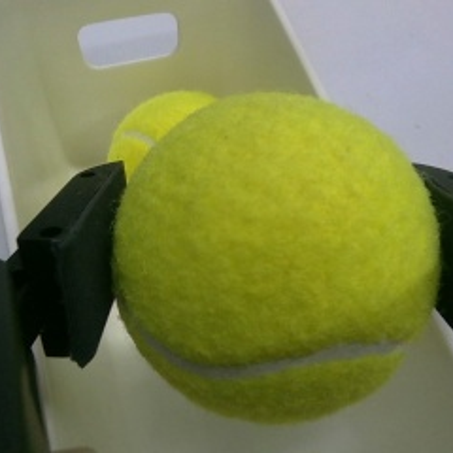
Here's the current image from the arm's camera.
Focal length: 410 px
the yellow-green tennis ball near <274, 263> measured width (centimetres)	6.2
